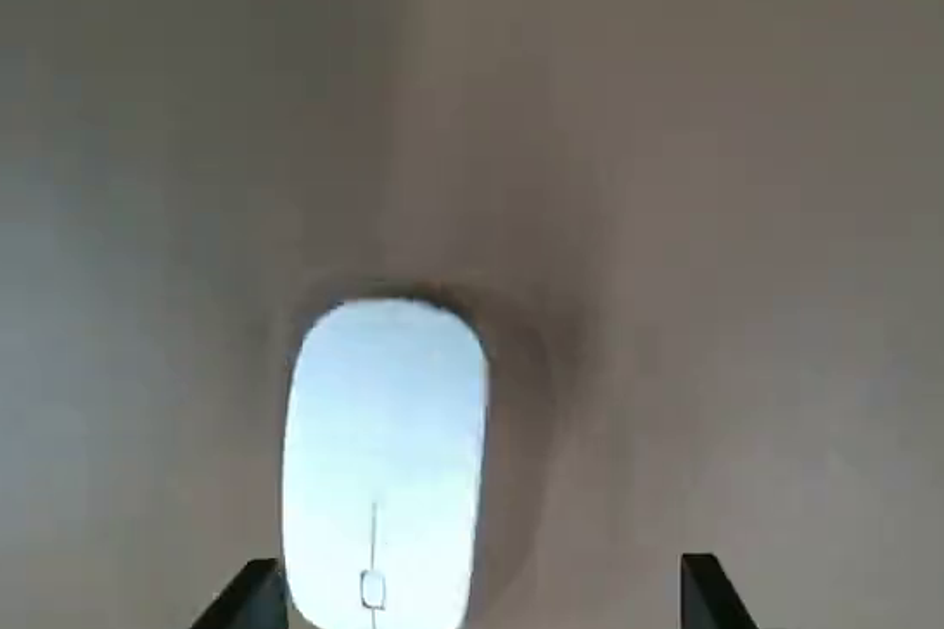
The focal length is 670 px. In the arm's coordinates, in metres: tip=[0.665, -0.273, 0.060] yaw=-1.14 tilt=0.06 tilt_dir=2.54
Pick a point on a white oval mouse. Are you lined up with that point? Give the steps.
White oval mouse: pixel (386, 470)
Going straight down, the gripper lands at: (507, 476)
Error right in the picture ≈ -0.031 m
Error up in the picture ≈ 0.012 m
Picture right, in the arm's axes = (cos(yaw), sin(yaw)) = (cos(-1.14), sin(-1.14)) = (0.418, -0.909)
Picture up, in the arm's axes = (-sin(yaw), cos(yaw)) = (0.909, 0.418)
Move = error right · picture right + error up · picture up = -0.031 · (0.418, -0.909) + 0.012 · (0.909, 0.418) = (-0.002, 0.033) m
Goal = tip + move = (0.665, -0.273) + (-0.002, 0.033) = (0.663, -0.240) m
Distance to move = √((-0.002)² + 0.033²) = 0.033 m
Lined up (within 0.02 m)? 0.033 ≥ 0.02, so no
